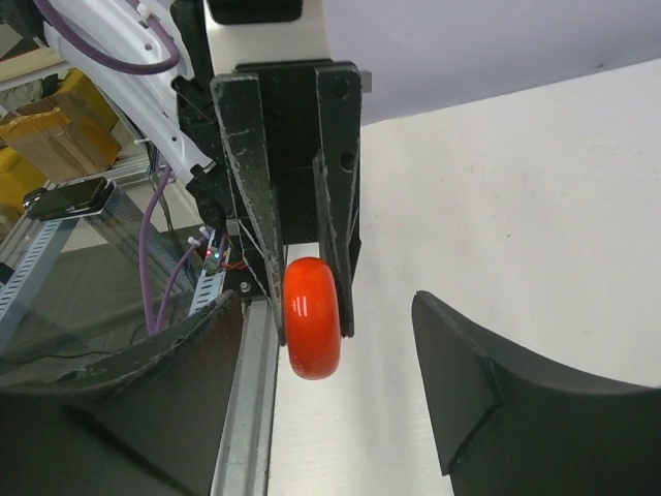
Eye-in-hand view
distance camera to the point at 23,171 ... 203.1 cm.
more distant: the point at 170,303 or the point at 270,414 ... The point at 170,303.
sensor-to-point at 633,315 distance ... 37.0 cm.
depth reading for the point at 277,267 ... 18.1 cm.
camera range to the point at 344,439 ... 36.6 cm.
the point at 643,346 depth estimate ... 35.1 cm.
